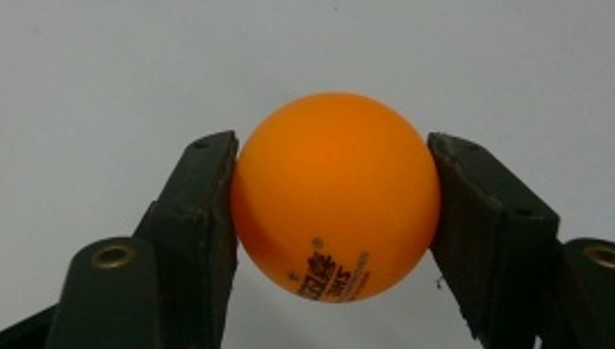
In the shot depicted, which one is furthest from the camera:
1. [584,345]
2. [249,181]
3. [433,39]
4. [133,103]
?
[433,39]

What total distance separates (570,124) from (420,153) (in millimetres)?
150

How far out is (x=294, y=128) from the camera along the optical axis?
0.079 metres

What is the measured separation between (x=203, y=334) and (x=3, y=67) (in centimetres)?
18.2

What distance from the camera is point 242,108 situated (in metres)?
0.198

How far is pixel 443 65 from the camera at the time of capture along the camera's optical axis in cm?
21.2

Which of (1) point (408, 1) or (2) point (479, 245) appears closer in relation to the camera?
(2) point (479, 245)

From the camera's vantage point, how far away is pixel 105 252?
6.9 cm

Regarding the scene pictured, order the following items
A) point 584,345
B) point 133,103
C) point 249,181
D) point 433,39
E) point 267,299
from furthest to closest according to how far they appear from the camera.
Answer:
point 433,39 → point 133,103 → point 267,299 → point 249,181 → point 584,345

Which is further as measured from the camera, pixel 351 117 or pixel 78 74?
pixel 78 74

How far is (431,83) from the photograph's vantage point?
0.681ft

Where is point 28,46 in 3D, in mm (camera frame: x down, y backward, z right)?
(-55, -205, -120)

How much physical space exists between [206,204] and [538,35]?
202 mm

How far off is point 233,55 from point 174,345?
15.4 cm

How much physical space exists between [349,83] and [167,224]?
0.148 m

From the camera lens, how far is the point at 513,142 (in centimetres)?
19.8

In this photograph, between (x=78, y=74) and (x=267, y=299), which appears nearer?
(x=267, y=299)

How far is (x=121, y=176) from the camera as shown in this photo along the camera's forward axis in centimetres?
18.3

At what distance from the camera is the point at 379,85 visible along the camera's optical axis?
0.674ft

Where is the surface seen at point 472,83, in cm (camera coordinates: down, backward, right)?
(-3.9, -20.9, 6.9)

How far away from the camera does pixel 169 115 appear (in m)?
0.195

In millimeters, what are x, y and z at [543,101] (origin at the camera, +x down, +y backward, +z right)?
(-30, -206, 98)

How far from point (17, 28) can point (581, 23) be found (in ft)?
0.832
